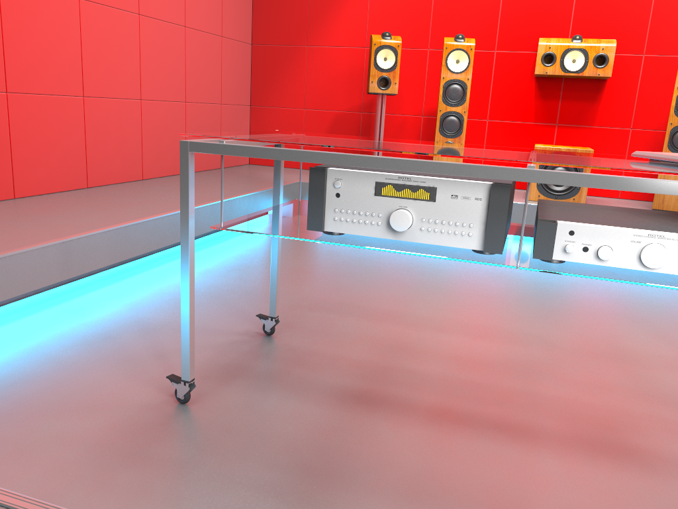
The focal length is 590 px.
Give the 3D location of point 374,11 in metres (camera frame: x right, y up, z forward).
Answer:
(0.28, 1.89, 4.56)

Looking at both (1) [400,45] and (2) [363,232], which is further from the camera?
(1) [400,45]

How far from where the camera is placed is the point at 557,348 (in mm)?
2055

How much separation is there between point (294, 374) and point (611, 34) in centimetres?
363

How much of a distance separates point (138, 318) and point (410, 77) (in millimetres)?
3220

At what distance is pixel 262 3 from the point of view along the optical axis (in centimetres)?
483

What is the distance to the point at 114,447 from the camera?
1321 millimetres

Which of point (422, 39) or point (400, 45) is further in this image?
point (422, 39)

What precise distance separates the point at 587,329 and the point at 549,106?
8.34ft

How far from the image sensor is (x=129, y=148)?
362 centimetres

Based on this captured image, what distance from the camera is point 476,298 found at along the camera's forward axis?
2565 mm

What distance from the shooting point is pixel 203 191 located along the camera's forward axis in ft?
11.4

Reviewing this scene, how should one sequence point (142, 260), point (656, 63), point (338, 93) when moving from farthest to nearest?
point (338, 93)
point (656, 63)
point (142, 260)

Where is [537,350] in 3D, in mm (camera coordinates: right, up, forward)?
(684, -331, 2020)

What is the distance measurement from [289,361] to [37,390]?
695 mm

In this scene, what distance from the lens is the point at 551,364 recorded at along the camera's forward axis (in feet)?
6.28

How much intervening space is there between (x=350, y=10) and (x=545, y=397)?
149 inches

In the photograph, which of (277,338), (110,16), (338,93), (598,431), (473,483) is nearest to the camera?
(473,483)

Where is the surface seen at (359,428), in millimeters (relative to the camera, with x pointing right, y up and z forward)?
(52, -432, 1459)

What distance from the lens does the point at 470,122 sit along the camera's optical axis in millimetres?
4508

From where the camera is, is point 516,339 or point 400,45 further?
point 400,45

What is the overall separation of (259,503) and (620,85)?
4030 millimetres

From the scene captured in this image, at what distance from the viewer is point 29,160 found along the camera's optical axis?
292cm
